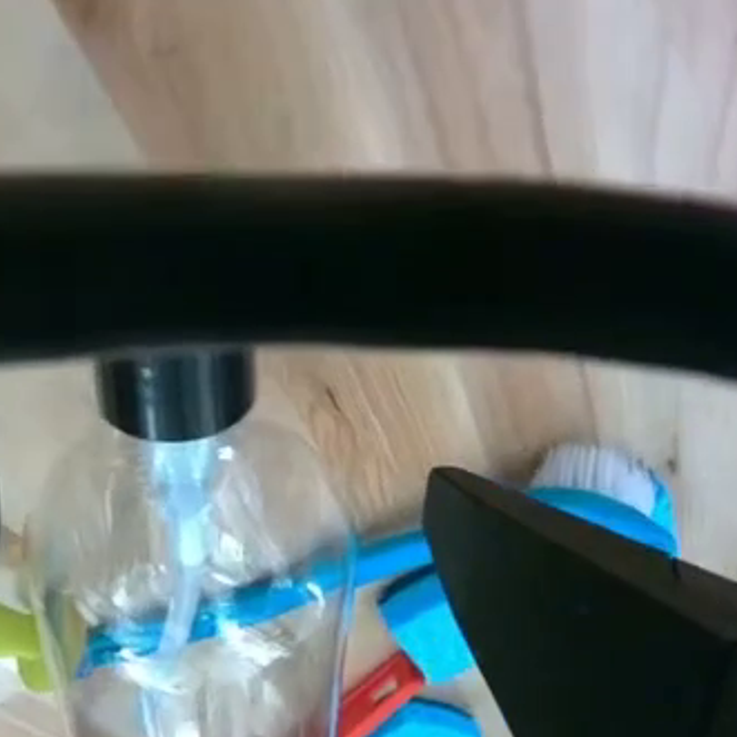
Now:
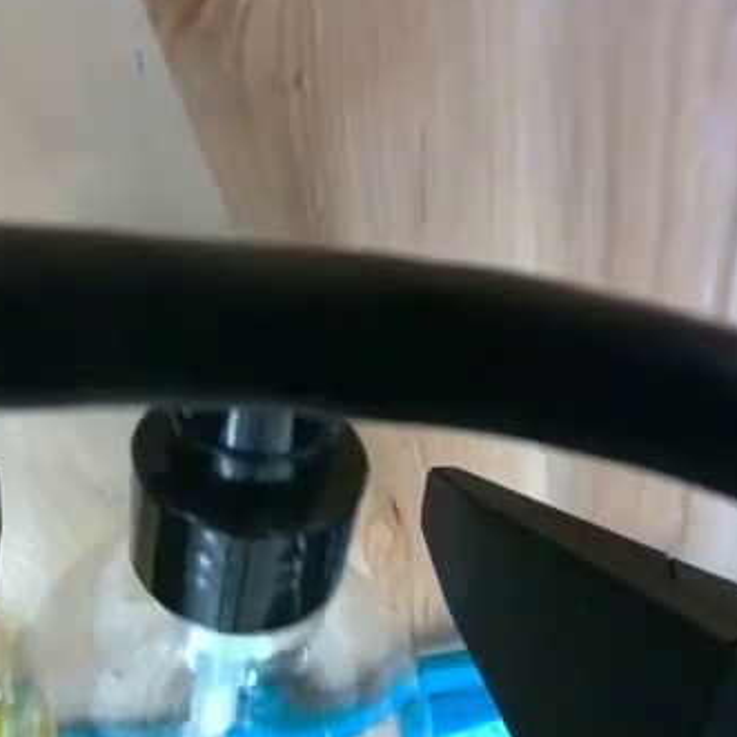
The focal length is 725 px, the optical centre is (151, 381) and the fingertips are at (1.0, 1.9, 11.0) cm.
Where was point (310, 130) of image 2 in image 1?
[190, 84]
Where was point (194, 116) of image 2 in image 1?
[104, 82]
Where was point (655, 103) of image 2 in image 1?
[442, 32]
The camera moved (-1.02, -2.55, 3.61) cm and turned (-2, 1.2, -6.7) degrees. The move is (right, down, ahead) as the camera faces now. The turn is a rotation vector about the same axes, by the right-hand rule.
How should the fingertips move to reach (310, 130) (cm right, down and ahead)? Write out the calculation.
In image 1: (190, 84)
Lens distortion: small
Corrected for the turn = (190, 84) rotated by (2, -1.2, 6.7) degrees = (212, 60)
Disparity in x = 212 - 310 = -98 px
Pixels from centre = 212 - 151 = 61 px
Depth = (focal length · move right - pixels from centre · move ahead) / disparity = (725 · (-1.02) - 61 · 3.61) / (-98) = (-739.5 - 220.21) / (-98) = -959.71 / (-98) = 9.8 cm
Right of the camera = (x - centre x) · depth / focal length = (310 - 151) · 9.8 / 725 = 2.1 cm
Down from the camera = (y - centre y) · depth / focal length = (130 - 381) · 9.8 / 725 = -3.4 cm
From the fingertips = (right, down, depth) - fingertips = (2.1, -3.4, 9.8) - (1.0, 1.9, 11.0) = (1.1, -5.3, -1.2) cm
Between the fingers? no
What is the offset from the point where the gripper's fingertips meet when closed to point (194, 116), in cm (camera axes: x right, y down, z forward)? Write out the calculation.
In image 1: (104, 82)
Lens distortion: small
Corrected for the turn = (104, 82) rotated by (2, -1.2, 6.7) degrees = (125, 47)
Disparity in x = 125 - 194 = -69 px
Pixels from centre = 125 - 151 = -26 px
Depth = (focal length · move right - pixels from centre · move ahead) / disparity = (725 · (-1.02) - (-26) · 3.61) / (-69) = (-739.5 - (-93.86)) / (-69) = -645.64 / (-69) = 9.4 cm
Right of the camera = (x - centre x) · depth / focal length = (194 - 151) · 9.4 / 725 = 0.6 cm
Down from the camera = (y - centre y) · depth / focal length = (116 - 381) · 9.4 / 725 = -3.4 cm
From the fingertips = (right, down, depth) - fingertips = (0.6, -3.4, 9.4) - (1.0, 1.9, 11.0) = (-0.4, -5.3, -1.6) cm
Between the fingers? no
